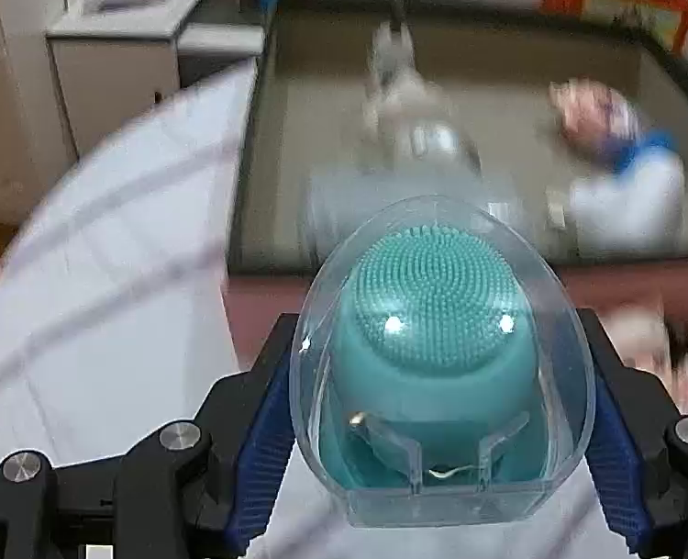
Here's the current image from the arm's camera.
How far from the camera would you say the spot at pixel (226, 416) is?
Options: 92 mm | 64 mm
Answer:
92 mm
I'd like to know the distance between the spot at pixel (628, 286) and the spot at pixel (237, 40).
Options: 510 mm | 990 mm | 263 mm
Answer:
990 mm
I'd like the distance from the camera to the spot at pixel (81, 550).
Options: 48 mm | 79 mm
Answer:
79 mm
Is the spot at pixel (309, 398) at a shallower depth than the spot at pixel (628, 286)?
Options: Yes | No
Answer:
Yes
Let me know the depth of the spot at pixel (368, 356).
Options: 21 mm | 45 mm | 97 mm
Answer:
97 mm
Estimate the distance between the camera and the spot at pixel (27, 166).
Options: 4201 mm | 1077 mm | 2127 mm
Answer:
1077 mm
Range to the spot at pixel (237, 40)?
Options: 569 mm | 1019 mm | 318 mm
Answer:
1019 mm
